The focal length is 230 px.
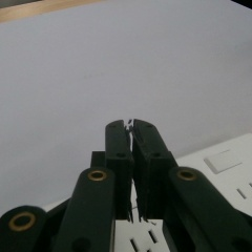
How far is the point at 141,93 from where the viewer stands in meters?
0.266

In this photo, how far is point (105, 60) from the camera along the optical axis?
0.300 m

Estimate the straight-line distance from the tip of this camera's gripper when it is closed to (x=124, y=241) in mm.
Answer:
64

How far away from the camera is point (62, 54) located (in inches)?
11.62

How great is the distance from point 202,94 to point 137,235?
19.5 cm

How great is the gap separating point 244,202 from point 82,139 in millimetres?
137

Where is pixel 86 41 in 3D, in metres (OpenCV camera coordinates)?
(-0.057, -0.122, 0.324)

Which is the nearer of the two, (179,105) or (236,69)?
(179,105)

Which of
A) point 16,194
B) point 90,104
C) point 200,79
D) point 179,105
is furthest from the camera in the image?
point 200,79

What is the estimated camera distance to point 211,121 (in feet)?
0.833

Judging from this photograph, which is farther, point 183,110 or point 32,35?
point 32,35

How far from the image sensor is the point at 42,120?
217mm

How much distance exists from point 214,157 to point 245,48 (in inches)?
10.49

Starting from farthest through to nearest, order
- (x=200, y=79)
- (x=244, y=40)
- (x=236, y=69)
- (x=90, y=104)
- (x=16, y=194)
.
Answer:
(x=244, y=40), (x=236, y=69), (x=200, y=79), (x=90, y=104), (x=16, y=194)

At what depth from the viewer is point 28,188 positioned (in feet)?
0.561

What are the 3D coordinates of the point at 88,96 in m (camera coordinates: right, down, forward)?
(-0.042, -0.033, 0.250)

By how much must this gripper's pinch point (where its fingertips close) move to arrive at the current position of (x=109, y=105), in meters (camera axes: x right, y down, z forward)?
(-0.017, -0.030, 0.131)

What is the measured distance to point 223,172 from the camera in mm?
179

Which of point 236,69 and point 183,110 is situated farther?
point 236,69

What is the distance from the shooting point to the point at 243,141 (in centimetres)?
20.5

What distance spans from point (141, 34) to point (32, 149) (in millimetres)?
257

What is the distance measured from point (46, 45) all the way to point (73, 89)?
9.9 cm

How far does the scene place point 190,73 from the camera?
1.012 feet

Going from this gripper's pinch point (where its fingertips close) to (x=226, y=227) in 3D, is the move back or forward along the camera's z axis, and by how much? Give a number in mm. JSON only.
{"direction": "back", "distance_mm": 61}

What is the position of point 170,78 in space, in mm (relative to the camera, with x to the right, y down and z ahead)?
(56, -60, 295)

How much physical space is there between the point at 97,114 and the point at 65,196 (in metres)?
0.093

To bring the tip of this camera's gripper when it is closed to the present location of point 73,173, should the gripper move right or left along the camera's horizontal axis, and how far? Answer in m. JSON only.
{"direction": "left", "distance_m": 0.043}
